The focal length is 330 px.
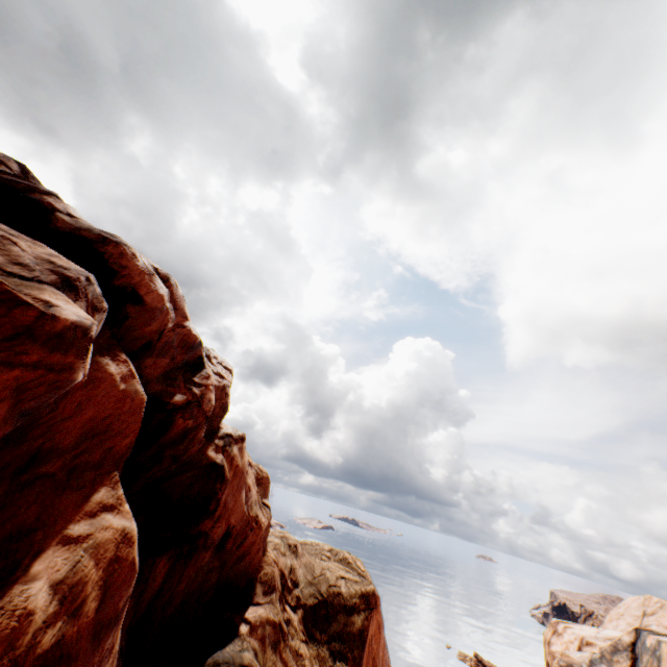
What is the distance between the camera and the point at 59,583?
512 centimetres

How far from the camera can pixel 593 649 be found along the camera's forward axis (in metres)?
26.4

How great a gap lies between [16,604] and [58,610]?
687 mm

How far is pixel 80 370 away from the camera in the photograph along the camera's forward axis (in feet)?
15.8

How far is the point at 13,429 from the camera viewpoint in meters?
4.70

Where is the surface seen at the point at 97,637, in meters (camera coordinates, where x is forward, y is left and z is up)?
(5.69, 4.03, -5.18)

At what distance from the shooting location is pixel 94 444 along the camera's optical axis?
6.77 meters

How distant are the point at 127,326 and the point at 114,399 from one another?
2.33m

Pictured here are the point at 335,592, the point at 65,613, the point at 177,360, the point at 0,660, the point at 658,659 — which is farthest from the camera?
the point at 658,659

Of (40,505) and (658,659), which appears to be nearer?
(40,505)

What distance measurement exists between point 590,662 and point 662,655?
5.94m

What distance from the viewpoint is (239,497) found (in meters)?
13.6

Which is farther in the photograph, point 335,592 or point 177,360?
point 335,592

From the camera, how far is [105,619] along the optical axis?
19.4 ft

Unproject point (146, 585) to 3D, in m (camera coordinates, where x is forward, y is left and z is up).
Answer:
(9.06, 5.08, -6.84)

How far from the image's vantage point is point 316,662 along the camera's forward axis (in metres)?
14.1

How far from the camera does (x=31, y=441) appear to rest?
5500mm

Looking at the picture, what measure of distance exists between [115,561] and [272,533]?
16633 mm

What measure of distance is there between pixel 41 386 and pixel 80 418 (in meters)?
2.25

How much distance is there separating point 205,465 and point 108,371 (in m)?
6.03

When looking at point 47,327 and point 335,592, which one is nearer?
point 47,327

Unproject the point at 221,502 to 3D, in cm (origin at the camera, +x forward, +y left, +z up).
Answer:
(1182, 397, -600)

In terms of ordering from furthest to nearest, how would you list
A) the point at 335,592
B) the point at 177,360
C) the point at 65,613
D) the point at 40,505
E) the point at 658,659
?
the point at 658,659 > the point at 335,592 > the point at 177,360 > the point at 40,505 > the point at 65,613
